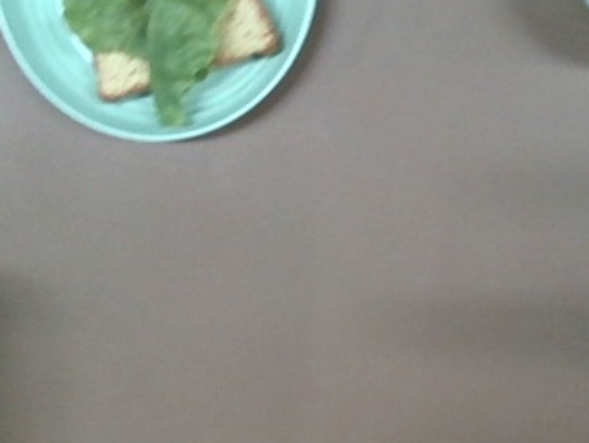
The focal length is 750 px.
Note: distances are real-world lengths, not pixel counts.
Point (x=164, y=116) and point (x=112, y=56) sit about 48 mm from each other.
The estimated depth of point (x=308, y=397) from the camera is 511 mm.
Judging by eye, point (x=112, y=56) is 461 mm from the camera.
